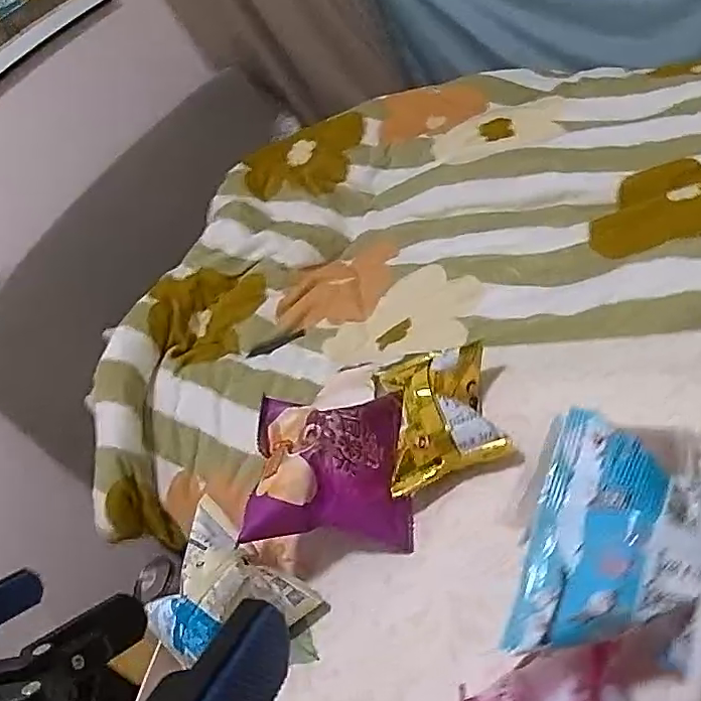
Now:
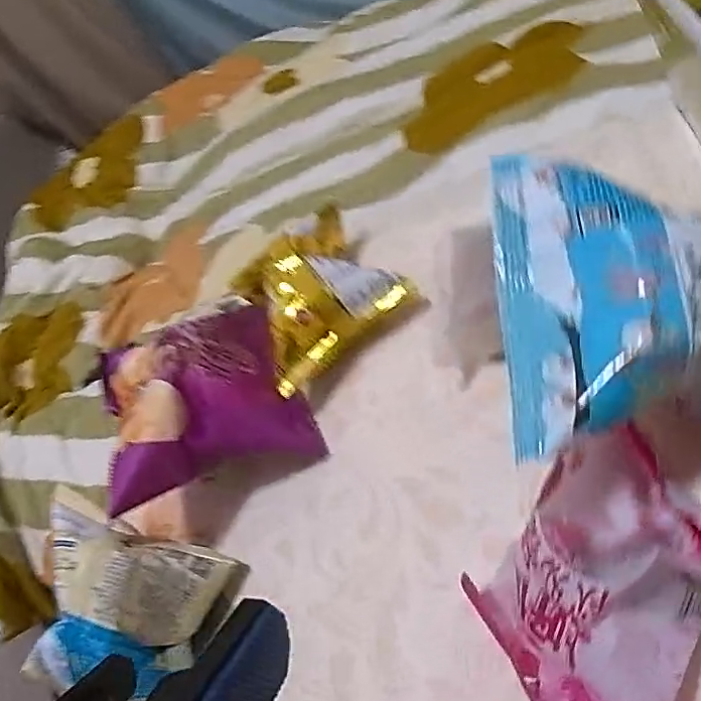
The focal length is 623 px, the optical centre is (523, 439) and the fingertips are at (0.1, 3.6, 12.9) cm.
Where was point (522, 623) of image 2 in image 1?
out of view
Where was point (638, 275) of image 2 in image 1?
[619, 559]
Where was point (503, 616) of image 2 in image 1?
out of view
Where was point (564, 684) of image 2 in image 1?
out of view
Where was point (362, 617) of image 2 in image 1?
[389, 677]
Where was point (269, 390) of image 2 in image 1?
[383, 487]
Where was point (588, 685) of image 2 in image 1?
out of view
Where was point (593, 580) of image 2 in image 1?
out of view
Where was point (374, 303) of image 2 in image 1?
[480, 447]
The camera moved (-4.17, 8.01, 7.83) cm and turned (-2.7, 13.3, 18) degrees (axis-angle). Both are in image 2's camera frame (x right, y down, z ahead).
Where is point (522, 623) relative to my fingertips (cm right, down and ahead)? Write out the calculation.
Same point in image 1: out of view, so can't triangulate
Estimated depth ≈ 20.4 cm
Right of the camera ≈ 0.0 cm
Down from the camera ≈ 6.2 cm
From the fingertips = (right, down, depth) - fingertips = (0.0, 6.2, 20.4) - (0.1, 3.6, 12.9) = (-0.1, 2.6, 7.5) cm
Between the fingers? no
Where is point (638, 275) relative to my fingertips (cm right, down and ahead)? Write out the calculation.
Same point in image 1: (619, 559)
Lens distortion: small
Without the rotation = (619, 559) rotated by (2.7, -13.3, -18) degrees = (503, 515)
Disparity in y = 515 - 275 = 240 px
Pixels from centre = 515 - 439 = 76 px
Depth = (focal length · move down - pixels from centre · move ahead) / disparity = (623 · 8.01 - 76 · 7.83) / 240 = (4990.23 - 595.08) / 240 = 4395.15 / 240 = 18.3 cm
Right of the camera ≈ 3.5 cm
Down from the camera ≈ -5.0 cm
From the fingertips = (right, down, depth) - fingertips = (3.5, -5.0, 18.3) - (0.1, 3.6, 12.9) = (3.4, -8.6, 5.4) cm
Between the fingers? no
